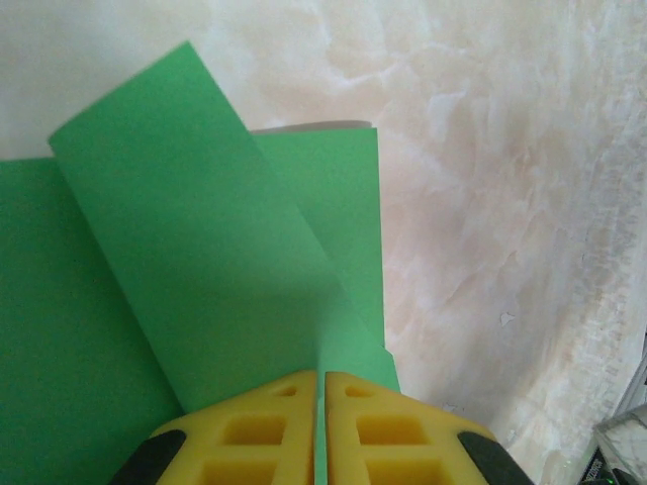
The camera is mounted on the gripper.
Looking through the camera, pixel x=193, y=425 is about 2.6 inches away.
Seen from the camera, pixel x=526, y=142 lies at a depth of 6.5 inches.
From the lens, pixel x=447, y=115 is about 4.8 inches away.
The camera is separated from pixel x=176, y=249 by 2.4 inches.
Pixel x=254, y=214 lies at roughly 2.7 inches from the camera.
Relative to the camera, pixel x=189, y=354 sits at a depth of 2.6 inches.
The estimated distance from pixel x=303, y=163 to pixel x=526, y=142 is 4.8 inches.
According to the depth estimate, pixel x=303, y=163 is 3.3 inches from the camera.
